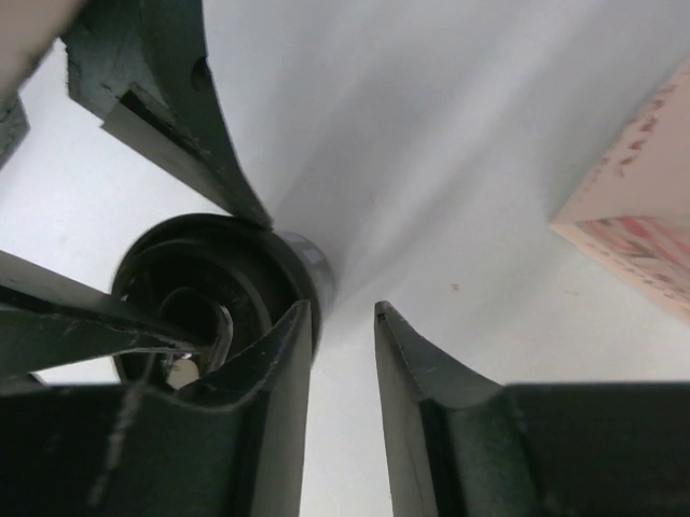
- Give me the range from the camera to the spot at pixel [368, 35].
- 23.4cm
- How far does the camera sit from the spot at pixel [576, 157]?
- 21.7cm
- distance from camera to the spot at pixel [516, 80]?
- 22.0cm
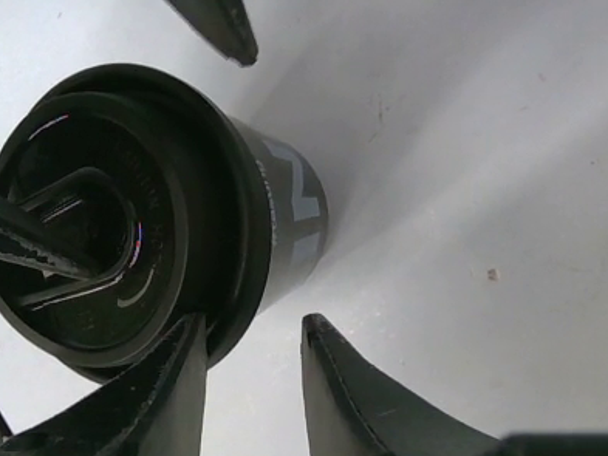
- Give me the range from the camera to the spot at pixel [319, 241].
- 22.4cm
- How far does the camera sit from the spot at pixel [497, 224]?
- 21.4cm
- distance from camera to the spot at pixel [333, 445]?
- 8.4cm
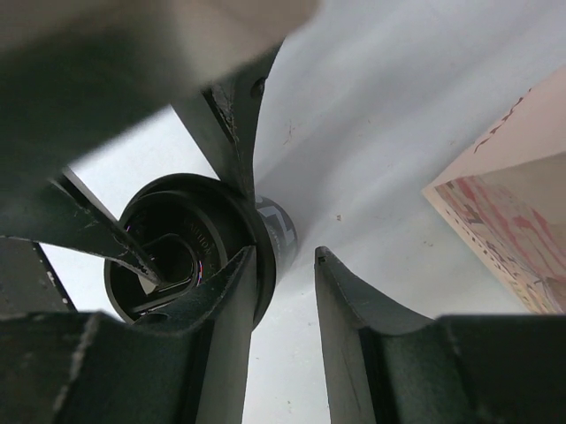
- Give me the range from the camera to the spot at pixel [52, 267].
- 31.0cm
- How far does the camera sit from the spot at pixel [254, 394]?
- 25.9cm
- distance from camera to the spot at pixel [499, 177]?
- 8.5cm
